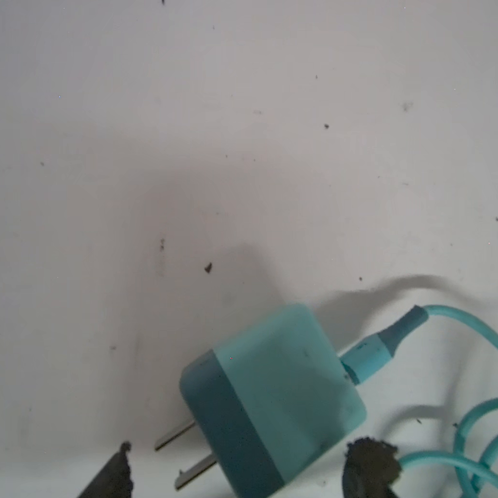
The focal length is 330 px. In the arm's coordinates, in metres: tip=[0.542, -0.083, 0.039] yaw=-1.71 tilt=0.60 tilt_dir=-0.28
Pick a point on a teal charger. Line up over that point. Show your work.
Teal charger: pixel (311, 410)
Spot straight below the gripper: (231, 469)
Error right in the image ≈ 0.023 m
Error up in the image ≈ 0.016 m
Image right, in the arm's axes = (cos(yaw), sin(yaw)) = (cos(-1.71), sin(-1.71)) = (-0.139, -0.990)
Image up, in the arm's axes = (-sin(yaw), cos(yaw)) = (0.990, -0.139)
Move = error right · image right + error up · image up = 0.023 · (-0.139, -0.990) + 0.016 · (0.990, -0.139) = (0.013, -0.025) m
New position = tip + move = (0.542, -0.083) + (0.013, -0.025) = (0.555, -0.108) m
Length of the move = √(0.013² + (-0.025)²) = 0.028 m
Already lined up (within 0.02 m)? 0.028 ≥ 0.02, so no
